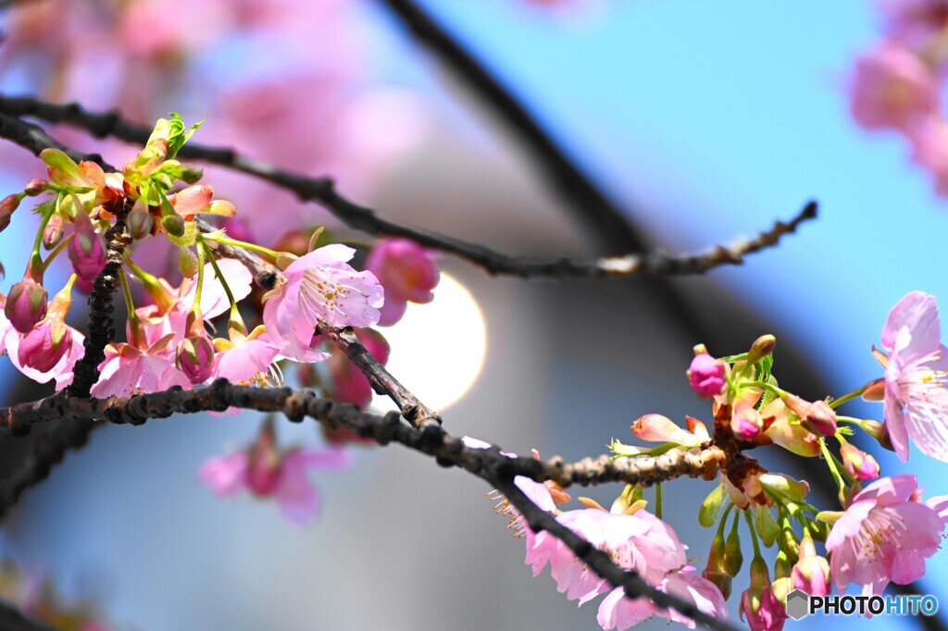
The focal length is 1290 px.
### How far away does the flower stem at (243, 244) sit from the point where this was shot? Roughly is fine. Write numbers in words.
twenty-eight centimetres

### Give the depth of the pink cherry blossom at (610, 538) relative to the camera. Roughly is fine. Write numbers in words.
twenty-eight centimetres

### Can you estimate how far the pink cherry blossom at (610, 538) is from the flower stem at (243, 244)? Roughly is fine. Write numbers in words.
ten centimetres

### Distance of the spot at pixel (933, 421) from the lens? Roughly is fine. Write numbers in words.
twenty-eight centimetres

### distance from camera to the spot at pixel (925, 402)? Roughly is fine. Write numbers in words.
twenty-eight centimetres

### what is distance of the spot at pixel (766, 399) to the camera
Roughly is fine. Write numbers in words.
twenty-nine centimetres

### How far is the spot at pixel (149, 406) from where the picture was taken? Roughly is fine. Write numbers in words.
twenty-five centimetres

### Estimate the real-world distance between the spot at pixel (149, 406) and the spot at pixel (925, 402). Roughly is fine. Write numbers in words.
sixteen centimetres

